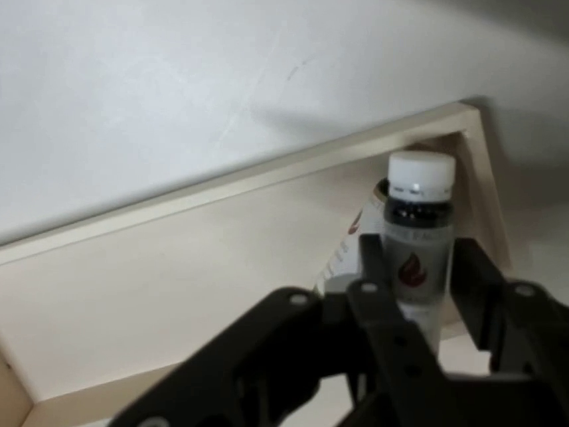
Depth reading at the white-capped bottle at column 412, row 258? 16.0cm
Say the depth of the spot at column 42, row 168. 22.6cm
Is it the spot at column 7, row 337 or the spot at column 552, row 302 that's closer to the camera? the spot at column 552, row 302
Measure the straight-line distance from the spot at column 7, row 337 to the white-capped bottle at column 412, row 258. 20.9cm
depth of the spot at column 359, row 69 19.9cm
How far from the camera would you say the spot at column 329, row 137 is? 21.0cm
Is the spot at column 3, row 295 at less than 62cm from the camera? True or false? true
